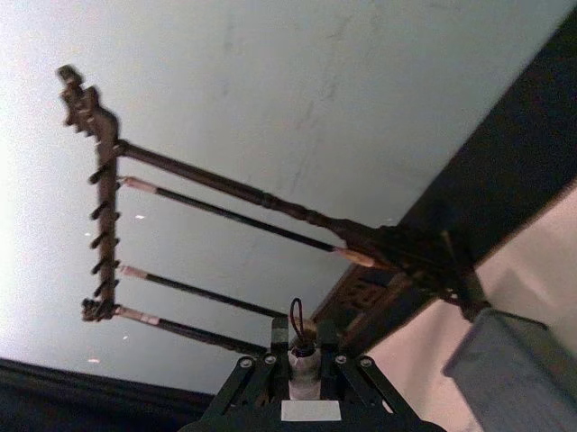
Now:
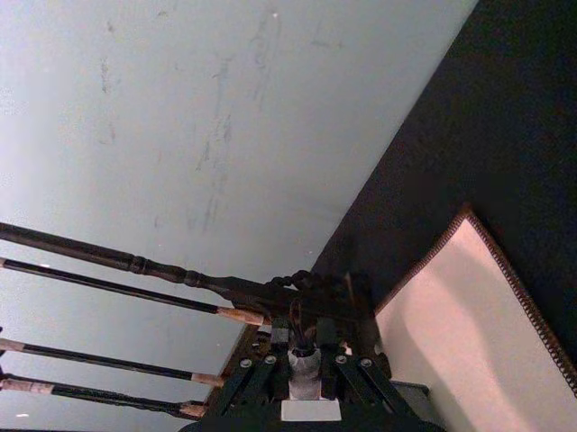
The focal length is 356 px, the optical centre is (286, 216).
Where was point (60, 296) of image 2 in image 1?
[147, 248]
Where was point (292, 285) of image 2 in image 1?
[397, 235]
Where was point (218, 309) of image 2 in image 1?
[333, 247]
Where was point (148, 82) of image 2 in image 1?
[267, 40]
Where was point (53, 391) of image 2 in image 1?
[160, 322]
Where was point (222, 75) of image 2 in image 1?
[337, 35]
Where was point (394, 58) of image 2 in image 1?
[511, 21]
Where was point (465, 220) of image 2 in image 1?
out of view
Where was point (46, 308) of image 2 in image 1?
[132, 259]
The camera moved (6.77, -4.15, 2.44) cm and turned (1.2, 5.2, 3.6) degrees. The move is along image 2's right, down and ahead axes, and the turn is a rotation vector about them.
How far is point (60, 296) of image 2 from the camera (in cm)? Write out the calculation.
Same point in image 1: (147, 248)
Lens distortion: small
With the camera's turn undone = (147, 248) rotated by (-1.2, -5.2, -3.6) degrees = (111, 267)
Disparity in x = 111 - 60 = 51 px
Pixels from centre = 111 - 286 = -175 px
Depth = (focal length · move right - pixels from centre · move ahead) / disparity = (356 · 6.77 - (-175) · 2.44) / 51 = (2410.12 - (-427)) / 51 = 2837.12 / 51 = 55.6 cm
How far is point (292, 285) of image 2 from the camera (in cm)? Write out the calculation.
Same point in image 1: (397, 235)
Lens distortion: small
With the camera's turn undone = (397, 235) rotated by (-1.2, -5.2, -3.6) degrees = (364, 236)
Disparity in x = 364 - 292 = 72 px
Pixels from centre = 364 - 286 = 78 px
Depth = (focal length · move right - pixels from centre · move ahead) / disparity = (356 · 6.77 - 78 · 2.44) / 72 = (2410.12 - 190.32) / 72 = 2219.8 / 72 = 30.8 cm
